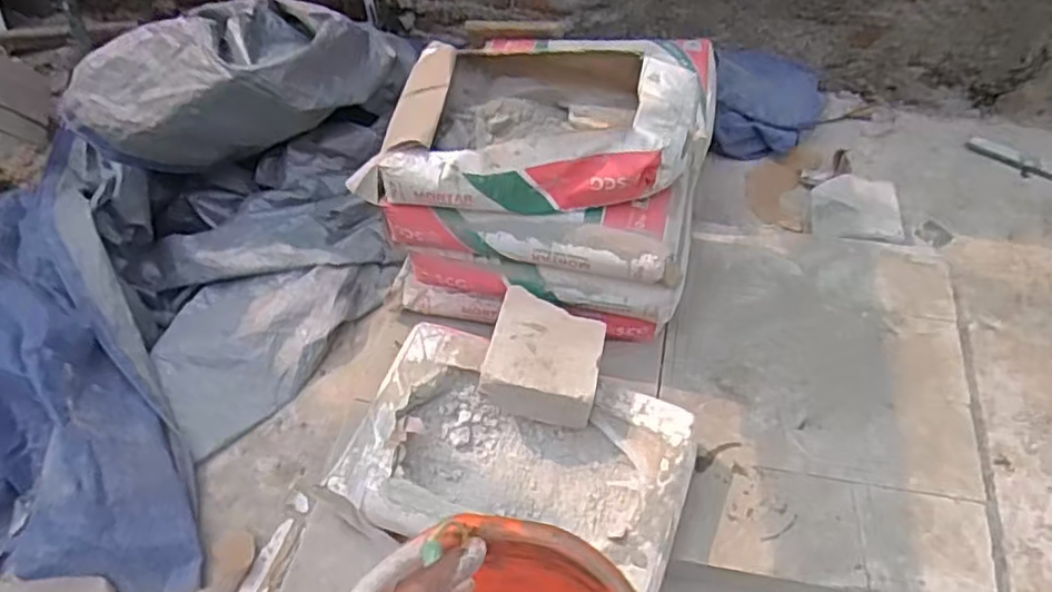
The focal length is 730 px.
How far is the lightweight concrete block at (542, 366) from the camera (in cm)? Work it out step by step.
Endpoints: (553, 304), (517, 416)
Real size ≈ 21.6 cm
Apparent size = √((553 − 517)² + (416 − 304)²) = 118 px
Depth = focal length × real size / apparent size = 730 × 21.6 / 118 = 133.6 cm
